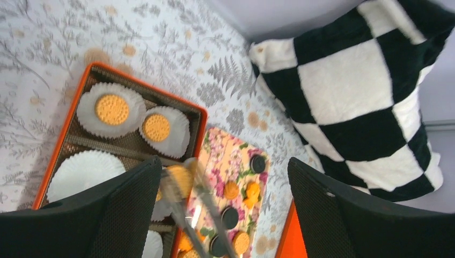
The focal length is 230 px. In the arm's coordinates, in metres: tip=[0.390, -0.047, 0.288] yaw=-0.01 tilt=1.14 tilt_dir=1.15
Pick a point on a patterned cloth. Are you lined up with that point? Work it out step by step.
Patterned cloth: at (163, 40)
Where the gripper would land if lowered vertically: (111, 157)
Error right in the image ≈ 0.081 m
Error up in the image ≈ 0.221 m
Image right, in the arm's axes = (cos(yaw), sin(yaw)) = (cos(-0.01), sin(-0.01)) = (1.000, -0.010)
Image up, in the arm's axes = (-sin(yaw), cos(yaw)) = (0.010, 1.000)
Move = error right × image right + error up × image up = 0.081 × (1.000, -0.010) + 0.221 × (0.010, 1.000) = (0.083, 0.220) m
New position = tip + move = (0.390, -0.047) + (0.083, 0.220) = (0.473, 0.173) m
Distance to move = √(0.083² + 0.220²) = 0.235 m
Lined up (within 0.02 m)? 0.235 ≥ 0.02, so no
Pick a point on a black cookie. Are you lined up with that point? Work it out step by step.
Black cookie: at (229, 215)
Where the gripper would land if lowered vertically: (111, 157)
Error right in the image ≈ 0.239 m
Error up in the image ≈ -0.123 m
Image right, in the arm's axes = (cos(yaw), sin(yaw)) = (cos(-0.01), sin(-0.01)) = (1.000, -0.010)
Image up, in the arm's axes = (-sin(yaw), cos(yaw)) = (0.010, 1.000)
Move = error right × image right + error up × image up = 0.239 × (1.000, -0.010) + (-0.123) × (0.010, 1.000) = (0.238, -0.125) m
New position = tip + move = (0.390, -0.047) + (0.238, -0.125) = (0.628, -0.172) m
Distance to move = √(0.238² + (-0.125)²) = 0.269 m
Lined up (within 0.02 m)? 0.269 ≥ 0.02, so no
